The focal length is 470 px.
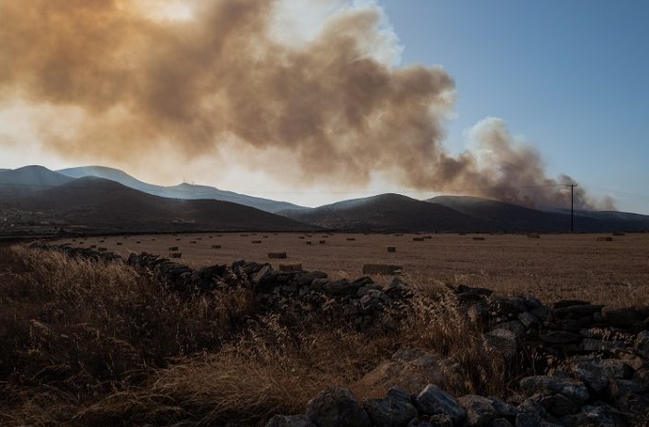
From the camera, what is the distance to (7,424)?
18.4ft

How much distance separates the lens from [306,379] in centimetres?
670

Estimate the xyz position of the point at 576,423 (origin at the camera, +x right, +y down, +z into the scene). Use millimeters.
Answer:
(2878, 2406, 5404)

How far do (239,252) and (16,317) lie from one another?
856 inches

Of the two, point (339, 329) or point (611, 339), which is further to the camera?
point (339, 329)

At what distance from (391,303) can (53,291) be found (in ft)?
36.1

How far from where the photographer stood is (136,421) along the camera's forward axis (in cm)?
560

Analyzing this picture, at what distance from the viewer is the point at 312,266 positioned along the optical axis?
19.1m

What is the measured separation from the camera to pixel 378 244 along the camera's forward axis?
38.9 m

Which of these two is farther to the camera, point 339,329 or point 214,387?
point 339,329

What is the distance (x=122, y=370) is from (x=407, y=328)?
16.3ft

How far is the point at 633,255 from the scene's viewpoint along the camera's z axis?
71.4 feet

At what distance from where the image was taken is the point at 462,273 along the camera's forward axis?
14.7 meters

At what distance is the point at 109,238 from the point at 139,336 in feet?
193

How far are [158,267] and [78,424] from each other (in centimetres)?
1086

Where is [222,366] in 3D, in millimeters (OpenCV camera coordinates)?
(-1466, 2200, 6886)

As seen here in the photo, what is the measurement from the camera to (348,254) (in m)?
27.8

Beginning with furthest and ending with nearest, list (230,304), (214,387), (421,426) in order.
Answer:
1. (230,304)
2. (214,387)
3. (421,426)

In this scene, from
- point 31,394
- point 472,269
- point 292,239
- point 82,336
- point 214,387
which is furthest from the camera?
point 292,239

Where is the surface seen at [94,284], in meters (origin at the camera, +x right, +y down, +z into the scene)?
(-7.03, 2.17, 14.64)

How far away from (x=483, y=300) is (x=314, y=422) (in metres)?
4.53

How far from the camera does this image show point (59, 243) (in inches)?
1810

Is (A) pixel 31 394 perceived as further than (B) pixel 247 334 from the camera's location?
No
